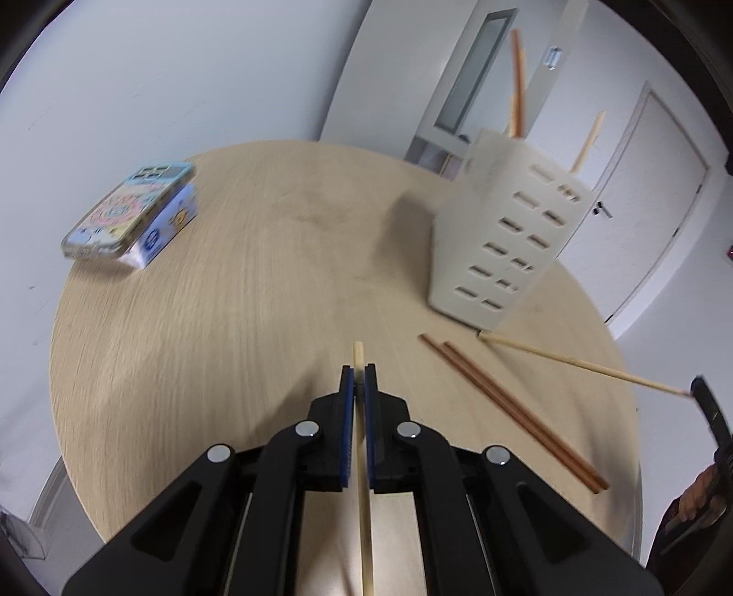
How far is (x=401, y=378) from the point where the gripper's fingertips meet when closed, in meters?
0.075

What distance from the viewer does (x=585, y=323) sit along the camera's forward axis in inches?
15.50

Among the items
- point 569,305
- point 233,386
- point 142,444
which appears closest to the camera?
point 142,444

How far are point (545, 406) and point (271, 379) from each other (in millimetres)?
248

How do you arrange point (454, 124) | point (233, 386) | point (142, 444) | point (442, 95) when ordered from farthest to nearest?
1. point (454, 124)
2. point (442, 95)
3. point (233, 386)
4. point (142, 444)

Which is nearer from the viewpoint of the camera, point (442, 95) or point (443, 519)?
point (443, 519)

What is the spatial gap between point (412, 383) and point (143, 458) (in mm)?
184

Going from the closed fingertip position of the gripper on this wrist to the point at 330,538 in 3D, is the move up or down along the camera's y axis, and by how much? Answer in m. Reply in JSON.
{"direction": "down", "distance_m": 0.084}

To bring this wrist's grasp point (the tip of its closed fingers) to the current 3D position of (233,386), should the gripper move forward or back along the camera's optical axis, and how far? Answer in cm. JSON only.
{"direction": "forward", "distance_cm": 2.3}

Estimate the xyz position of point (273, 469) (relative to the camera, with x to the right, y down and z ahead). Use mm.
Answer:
(-23, 41, 61)

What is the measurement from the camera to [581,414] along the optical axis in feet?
0.755

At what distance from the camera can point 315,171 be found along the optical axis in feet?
1.396

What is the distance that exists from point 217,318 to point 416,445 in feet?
0.541

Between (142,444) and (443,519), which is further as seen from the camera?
(142,444)

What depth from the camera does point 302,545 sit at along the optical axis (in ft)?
0.338

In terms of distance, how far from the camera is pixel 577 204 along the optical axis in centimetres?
15.8

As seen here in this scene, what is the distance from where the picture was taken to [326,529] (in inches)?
4.44

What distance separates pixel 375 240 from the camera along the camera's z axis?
12.70 inches

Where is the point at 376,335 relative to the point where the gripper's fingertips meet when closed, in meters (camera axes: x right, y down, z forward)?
(0.011, -0.014, 0.089)

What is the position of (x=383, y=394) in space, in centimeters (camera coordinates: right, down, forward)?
(0.8, 3.2, 10.1)

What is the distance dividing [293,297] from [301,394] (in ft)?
0.271

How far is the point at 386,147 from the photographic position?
3.496 ft

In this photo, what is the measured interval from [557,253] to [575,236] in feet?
7.378

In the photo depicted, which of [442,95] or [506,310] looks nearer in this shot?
[506,310]

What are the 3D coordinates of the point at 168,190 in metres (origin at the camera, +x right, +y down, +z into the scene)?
(-0.183, -0.111, 0.201)

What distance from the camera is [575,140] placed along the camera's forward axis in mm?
1293

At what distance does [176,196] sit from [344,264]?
0.184 m
